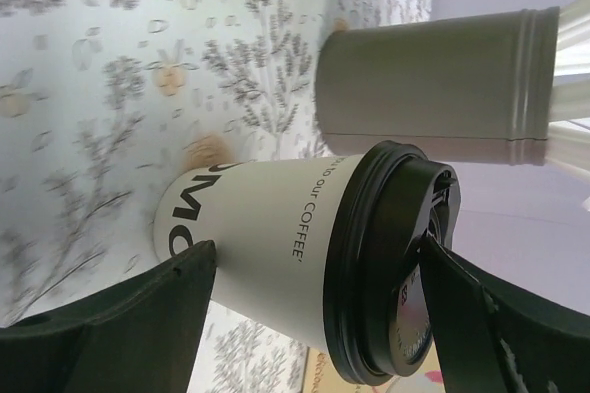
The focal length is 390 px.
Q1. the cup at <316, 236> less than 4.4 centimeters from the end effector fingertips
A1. Yes

